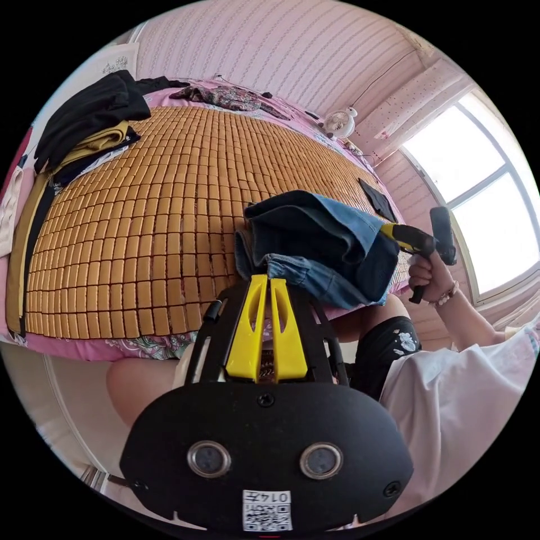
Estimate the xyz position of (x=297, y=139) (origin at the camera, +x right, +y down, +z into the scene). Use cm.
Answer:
(12.3, -69.0, 62.7)

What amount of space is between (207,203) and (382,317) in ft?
1.983

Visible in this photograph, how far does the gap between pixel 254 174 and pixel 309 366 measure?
469 millimetres

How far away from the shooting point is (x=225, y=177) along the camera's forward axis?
0.339 m

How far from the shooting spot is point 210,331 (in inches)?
2.96

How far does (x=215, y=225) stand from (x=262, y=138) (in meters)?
0.498

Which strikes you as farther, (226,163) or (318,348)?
(226,163)

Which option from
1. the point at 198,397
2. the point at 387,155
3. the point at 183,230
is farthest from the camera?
the point at 387,155

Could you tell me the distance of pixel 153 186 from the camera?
0.248 meters

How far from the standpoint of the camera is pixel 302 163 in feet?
1.770

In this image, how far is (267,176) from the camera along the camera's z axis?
411 mm

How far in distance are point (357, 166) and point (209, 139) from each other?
107.0 centimetres

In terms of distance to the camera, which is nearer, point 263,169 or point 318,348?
point 318,348

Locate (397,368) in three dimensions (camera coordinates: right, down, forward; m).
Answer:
(0.281, 0.212, 0.252)

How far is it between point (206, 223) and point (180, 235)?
0.185ft

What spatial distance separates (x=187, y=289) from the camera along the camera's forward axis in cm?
22.9

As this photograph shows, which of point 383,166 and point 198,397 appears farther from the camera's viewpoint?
point 383,166

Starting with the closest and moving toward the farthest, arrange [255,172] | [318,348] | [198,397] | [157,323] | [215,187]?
[198,397] < [318,348] < [157,323] < [215,187] < [255,172]

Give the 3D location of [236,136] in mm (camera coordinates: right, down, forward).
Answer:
(-131, -495, 430)

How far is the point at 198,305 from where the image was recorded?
23.0cm

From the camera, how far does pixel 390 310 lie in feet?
1.497

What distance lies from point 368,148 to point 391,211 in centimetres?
132.6

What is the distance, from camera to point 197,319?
223mm
